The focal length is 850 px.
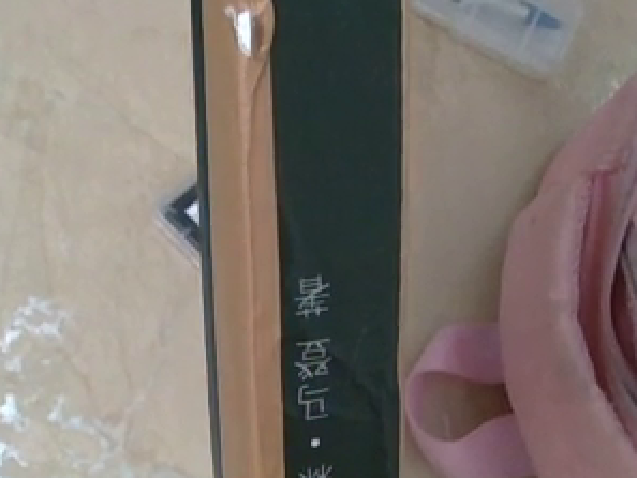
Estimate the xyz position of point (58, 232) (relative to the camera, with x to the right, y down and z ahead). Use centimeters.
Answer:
(-10.1, -0.2, 32.7)

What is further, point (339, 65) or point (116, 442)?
point (116, 442)

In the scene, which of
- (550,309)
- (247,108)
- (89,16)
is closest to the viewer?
(247,108)

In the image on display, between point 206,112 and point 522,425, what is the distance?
10.39 inches

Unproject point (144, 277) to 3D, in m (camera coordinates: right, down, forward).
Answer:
(-0.067, 0.015, 0.326)

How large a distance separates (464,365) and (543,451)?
55mm

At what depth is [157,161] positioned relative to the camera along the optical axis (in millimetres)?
345

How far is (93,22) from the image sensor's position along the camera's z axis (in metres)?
0.36

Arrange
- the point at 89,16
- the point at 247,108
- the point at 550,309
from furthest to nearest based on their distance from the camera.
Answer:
the point at 89,16 > the point at 550,309 > the point at 247,108

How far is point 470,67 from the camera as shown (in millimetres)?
390

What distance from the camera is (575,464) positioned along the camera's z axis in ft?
0.92

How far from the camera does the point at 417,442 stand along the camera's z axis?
1.052 ft

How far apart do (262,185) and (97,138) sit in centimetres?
30.3

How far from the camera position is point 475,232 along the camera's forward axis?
1.178ft

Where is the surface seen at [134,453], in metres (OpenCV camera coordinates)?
(-0.067, 0.078, 0.301)

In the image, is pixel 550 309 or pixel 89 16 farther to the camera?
pixel 89 16

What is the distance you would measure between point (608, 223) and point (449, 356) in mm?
80

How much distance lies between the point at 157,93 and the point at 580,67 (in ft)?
0.65

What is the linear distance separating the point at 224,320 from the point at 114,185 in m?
0.29

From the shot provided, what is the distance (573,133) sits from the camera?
386 millimetres

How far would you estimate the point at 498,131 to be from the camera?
0.38 metres

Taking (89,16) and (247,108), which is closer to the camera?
(247,108)

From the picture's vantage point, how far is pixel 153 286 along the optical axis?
0.33 metres
